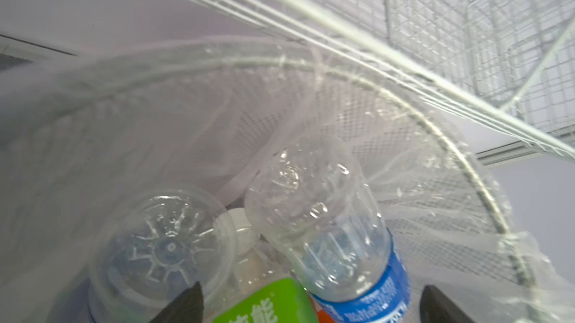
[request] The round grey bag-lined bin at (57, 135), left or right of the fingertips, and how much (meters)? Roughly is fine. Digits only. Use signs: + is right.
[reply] -0.06
